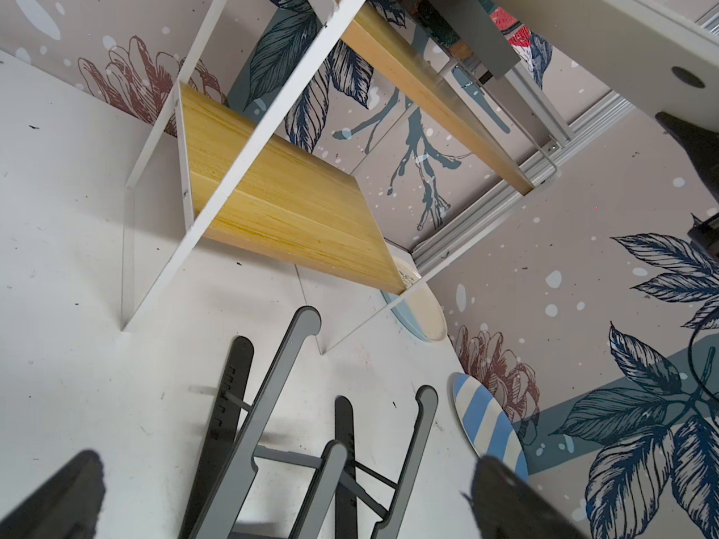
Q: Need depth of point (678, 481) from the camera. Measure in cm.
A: Point (678, 481) sits about 70.2 centimetres away.
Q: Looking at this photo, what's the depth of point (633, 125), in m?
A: Its depth is about 0.848 metres.
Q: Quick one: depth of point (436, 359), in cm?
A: I'd estimate 81.2 centimetres.
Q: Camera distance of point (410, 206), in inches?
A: Its depth is about 39.2 inches.
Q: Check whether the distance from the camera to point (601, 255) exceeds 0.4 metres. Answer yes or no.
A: yes
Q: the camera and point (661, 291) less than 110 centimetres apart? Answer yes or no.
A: yes
